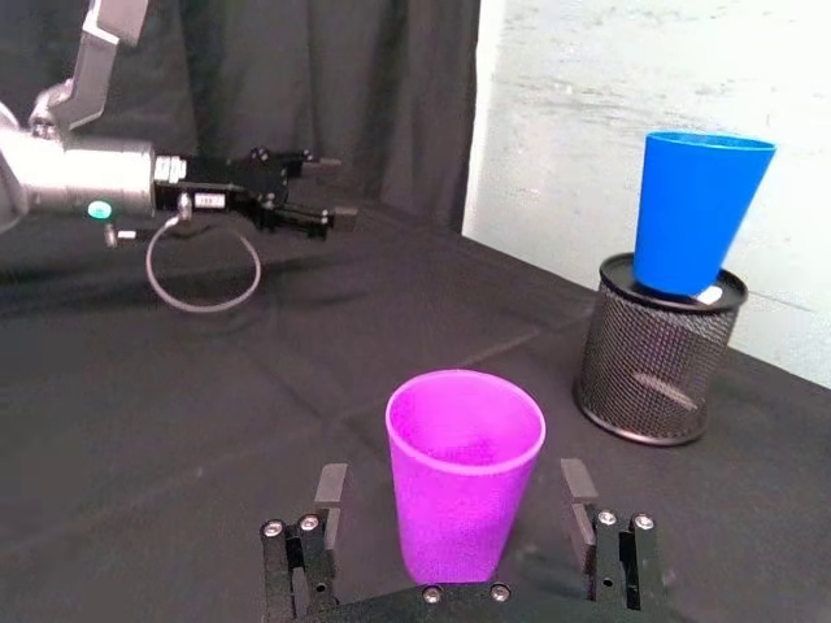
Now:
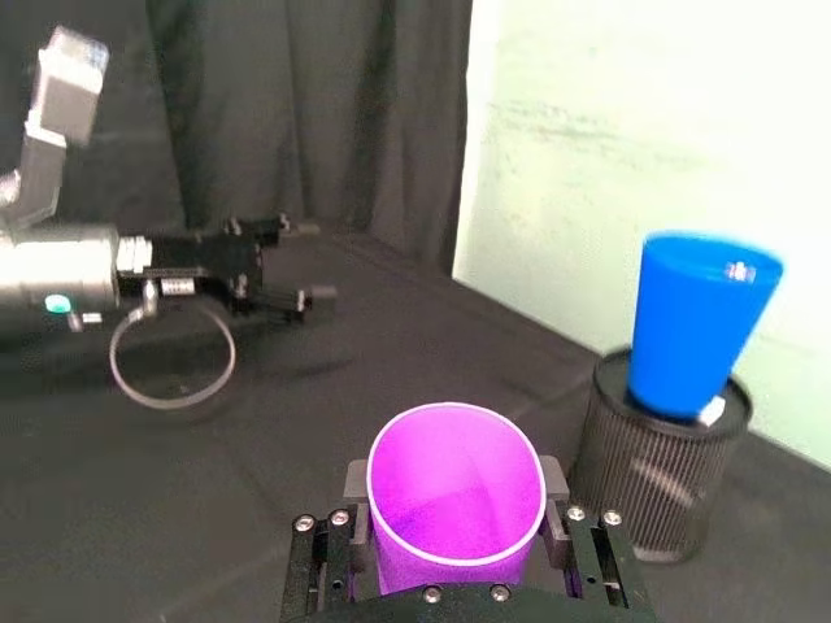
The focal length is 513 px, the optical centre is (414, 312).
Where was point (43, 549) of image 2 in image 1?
[88, 421]
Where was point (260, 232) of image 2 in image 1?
[285, 161]
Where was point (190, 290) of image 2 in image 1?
[221, 204]
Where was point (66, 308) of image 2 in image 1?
[107, 214]
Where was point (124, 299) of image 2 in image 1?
[159, 211]
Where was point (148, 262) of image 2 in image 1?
[183, 175]
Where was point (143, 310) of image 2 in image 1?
[178, 217]
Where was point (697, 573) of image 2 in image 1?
[696, 454]
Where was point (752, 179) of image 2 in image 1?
hidden
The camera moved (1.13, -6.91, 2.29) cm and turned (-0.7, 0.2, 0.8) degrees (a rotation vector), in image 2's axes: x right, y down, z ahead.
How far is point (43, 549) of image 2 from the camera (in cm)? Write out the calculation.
Match in image 1: (88, 421)
Lens distortion: small
With the camera's turn undone = (88, 421) rotated by (0.7, -0.2, -0.8) degrees = (88, 419)
Shift in y = 419 - 549 = -130 px
Pixels from centre = 419 - 312 = 107 px
Depth = (focal length * move down - pixels from centre * move ahead) / shift = (513 * (-6.91) - 107 * 2.29) / (-130) = (-3544.83 - 245.03) / (-130) = -3789.86 / (-130) = 29.2 cm
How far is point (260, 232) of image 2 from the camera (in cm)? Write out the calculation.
Match in image 1: (285, 161)
Lens distortion: small
With the camera's turn undone = (285, 161) rotated by (0.7, -0.2, -0.8) degrees = (280, 156)
Shift in y = 156 - 232 = -76 px
Pixels from centre = 156 - 312 = -156 px
Depth = (focal length * move down - pixels from centre * move ahead) / shift = (513 * (-6.91) - (-156) * 2.29) / (-76) = (-3544.83 - (-357.24)) / (-76) = -3187.59 / (-76) = 41.9 cm
